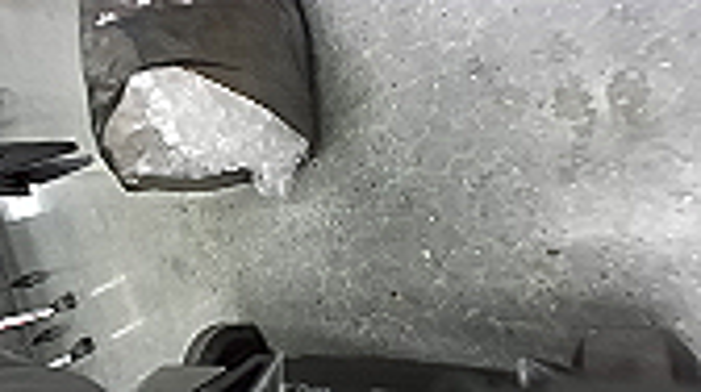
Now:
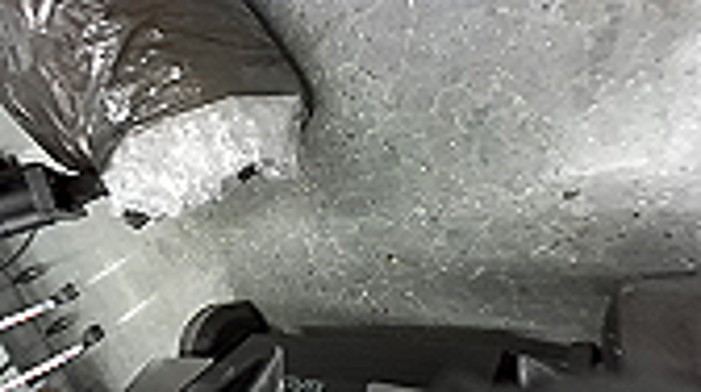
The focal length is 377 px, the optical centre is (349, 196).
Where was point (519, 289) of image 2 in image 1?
[506, 332]
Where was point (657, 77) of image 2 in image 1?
[621, 166]
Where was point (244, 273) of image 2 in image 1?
[254, 296]
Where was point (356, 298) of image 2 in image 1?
[358, 329]
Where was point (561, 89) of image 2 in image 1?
[549, 166]
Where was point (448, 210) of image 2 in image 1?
[450, 256]
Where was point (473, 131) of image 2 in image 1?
[477, 191]
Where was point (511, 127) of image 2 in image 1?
[508, 191]
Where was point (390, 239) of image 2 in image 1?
[396, 277]
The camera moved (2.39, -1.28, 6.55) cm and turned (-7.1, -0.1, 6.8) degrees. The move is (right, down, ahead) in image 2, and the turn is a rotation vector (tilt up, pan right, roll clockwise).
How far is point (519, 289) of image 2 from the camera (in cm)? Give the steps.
In image 1: (506, 332)
Lens distortion: small
Corrected for the turn = (506, 332) rotated by (7.1, 0.1, -6.8) degrees = (513, 263)
Disparity in y = 263 − 289 = -26 px
Pixels from centre = 263 − 196 = 67 px
Depth = (focal length × move down − pixels from centre × move ahead) ÷ disparity = (377 × (-1.28) − 67 × 6.55) ÷ (-26) = (-482.56 − 438.85) ÷ (-26) = -921.41 ÷ (-26) = 35.4 cm
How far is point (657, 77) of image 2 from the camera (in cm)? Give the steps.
In image 1: (621, 166)
Lens distortion: small
Corrected for the turn = (621, 166) rotated by (7.1, 0.1, -6.8) degrees = (620, 85)
Disparity in x = 620 − 657 = -37 px
Pixels from centre = 620 − 349 = 271 px
Depth = (focal length × move right − pixels from centre × move ahead) ÷ disparity = (377 × 2.39 − 271 × 6.55) ÷ (-37) = (901.03 − 1775.05) ÷ (-37) = -874.02 ÷ (-37) = 23.6 cm
